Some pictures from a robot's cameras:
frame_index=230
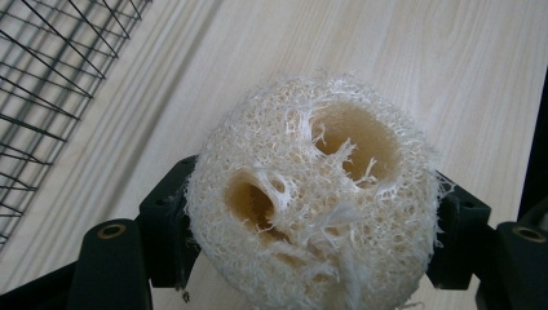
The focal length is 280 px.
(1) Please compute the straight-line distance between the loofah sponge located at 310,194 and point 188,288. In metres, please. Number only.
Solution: 0.114
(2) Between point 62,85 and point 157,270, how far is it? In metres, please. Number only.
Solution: 0.136
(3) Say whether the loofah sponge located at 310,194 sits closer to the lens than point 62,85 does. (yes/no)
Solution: Yes.
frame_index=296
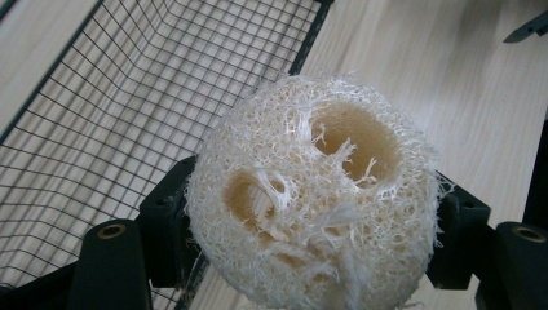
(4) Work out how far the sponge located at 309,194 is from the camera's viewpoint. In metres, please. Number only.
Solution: 0.054
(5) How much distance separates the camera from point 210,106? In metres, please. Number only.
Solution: 0.265
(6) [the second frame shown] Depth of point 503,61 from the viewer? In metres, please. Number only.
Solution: 0.289
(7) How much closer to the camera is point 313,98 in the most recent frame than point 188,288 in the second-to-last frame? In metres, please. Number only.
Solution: 0.077
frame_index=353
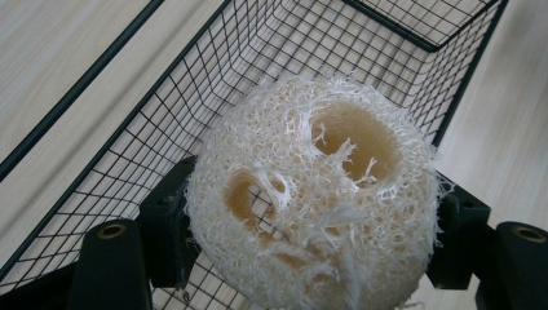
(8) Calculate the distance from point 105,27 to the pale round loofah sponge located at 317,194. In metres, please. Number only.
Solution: 0.269
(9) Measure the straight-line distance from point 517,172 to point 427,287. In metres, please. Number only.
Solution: 0.131
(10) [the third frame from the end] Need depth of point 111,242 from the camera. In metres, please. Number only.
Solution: 0.061
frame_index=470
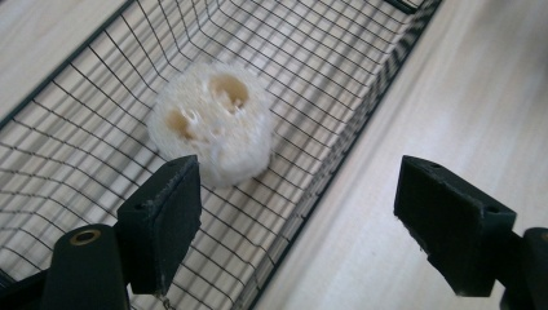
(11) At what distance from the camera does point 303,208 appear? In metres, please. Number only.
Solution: 0.212
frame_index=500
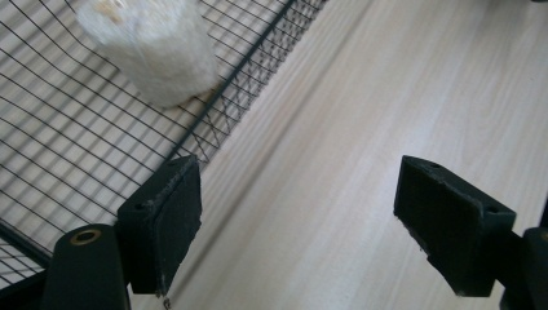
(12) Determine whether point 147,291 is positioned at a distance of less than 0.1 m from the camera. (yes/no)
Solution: Yes.
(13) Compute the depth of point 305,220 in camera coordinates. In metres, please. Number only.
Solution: 0.206
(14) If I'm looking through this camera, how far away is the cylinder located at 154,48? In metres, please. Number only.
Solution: 0.144
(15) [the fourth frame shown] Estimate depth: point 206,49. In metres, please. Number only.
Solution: 0.237
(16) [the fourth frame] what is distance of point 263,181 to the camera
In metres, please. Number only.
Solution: 0.214
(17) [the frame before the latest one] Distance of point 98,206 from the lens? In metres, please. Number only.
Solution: 0.199
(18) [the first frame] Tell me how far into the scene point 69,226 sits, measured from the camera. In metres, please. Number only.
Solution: 0.139
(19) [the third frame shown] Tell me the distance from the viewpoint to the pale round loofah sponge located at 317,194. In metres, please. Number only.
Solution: 0.054
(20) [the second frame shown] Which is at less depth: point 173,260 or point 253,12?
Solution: point 173,260
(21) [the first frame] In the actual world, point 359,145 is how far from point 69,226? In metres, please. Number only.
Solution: 0.149
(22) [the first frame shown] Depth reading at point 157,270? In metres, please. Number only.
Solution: 0.071
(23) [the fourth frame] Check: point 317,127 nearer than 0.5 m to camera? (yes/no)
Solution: Yes.
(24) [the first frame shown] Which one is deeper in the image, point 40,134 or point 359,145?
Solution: point 40,134
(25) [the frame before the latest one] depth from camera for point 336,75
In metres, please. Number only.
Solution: 0.243
